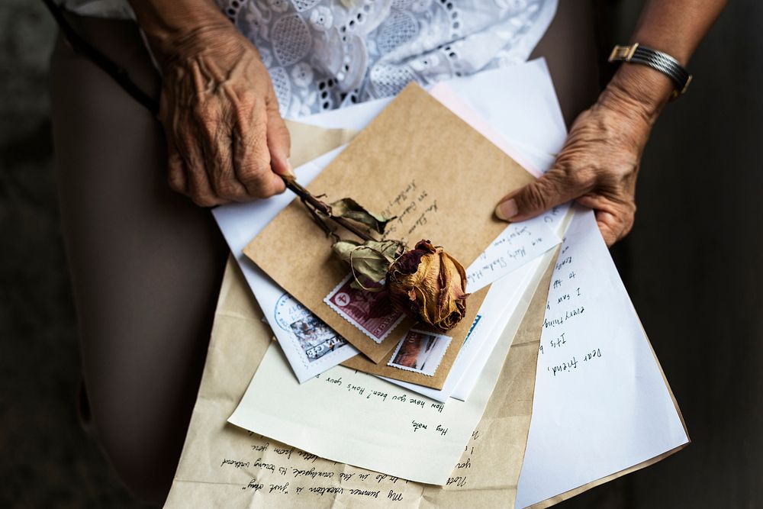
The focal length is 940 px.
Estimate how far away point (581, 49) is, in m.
0.673
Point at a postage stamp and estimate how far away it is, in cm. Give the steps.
Position in the image: (365, 310)
Edge pixels: (332, 291), (394, 326)
Size in pixels = √((394 − 332)² + (326 − 291)²) = 71 px
Real size ≈ 4.4 cm
Depth = focal length × real size / size in pixels = 940 × 4.4 / 71 = 58.3 cm
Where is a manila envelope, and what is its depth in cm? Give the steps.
Position in the image: (407, 189)
Edge pixels: (301, 301), (480, 134)
Size in pixels = √((480 − 301)² + (301 − 134)²) = 245 px
Real size ≈ 15.7 cm
Depth = focal length × real size / size in pixels = 940 × 15.7 / 245 = 60.2 cm
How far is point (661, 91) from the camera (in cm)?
62.1
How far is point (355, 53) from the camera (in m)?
0.639
